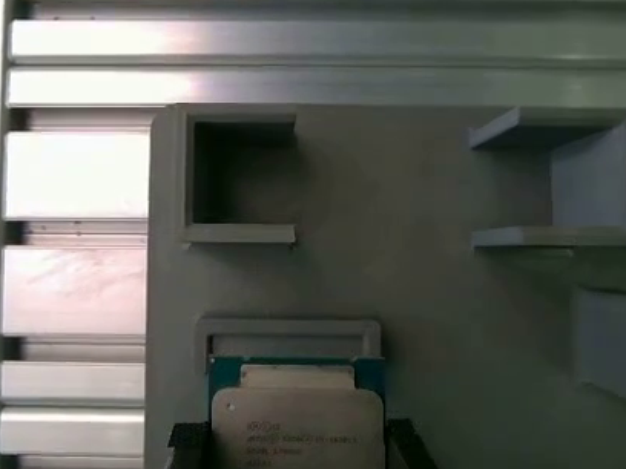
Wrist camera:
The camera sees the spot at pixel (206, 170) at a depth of 18.5 cm.
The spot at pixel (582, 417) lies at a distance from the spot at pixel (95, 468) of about 16.3 cm.
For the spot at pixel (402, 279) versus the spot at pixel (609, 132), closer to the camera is the spot at pixel (609, 132).
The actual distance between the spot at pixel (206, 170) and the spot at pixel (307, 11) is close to 7.3 cm.
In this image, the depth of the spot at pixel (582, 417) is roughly 21.0 cm.
